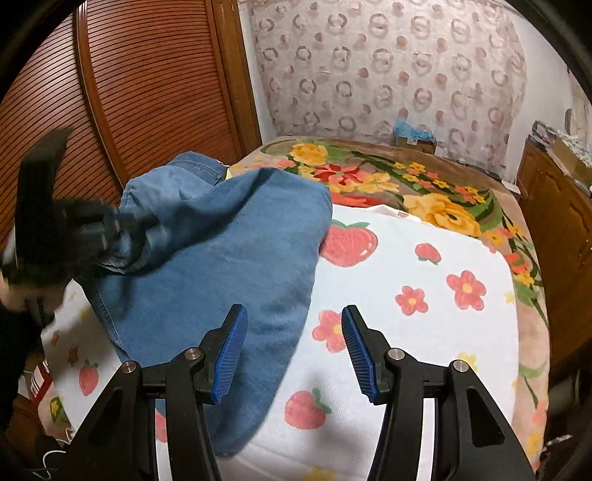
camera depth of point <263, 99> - 171.8cm
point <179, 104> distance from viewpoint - 76.6cm
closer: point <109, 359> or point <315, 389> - Point <315, 389>
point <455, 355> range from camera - 17.5cm
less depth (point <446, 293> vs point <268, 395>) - Point <268, 395>
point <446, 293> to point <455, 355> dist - 7.7cm
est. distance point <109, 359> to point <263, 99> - 216.0cm
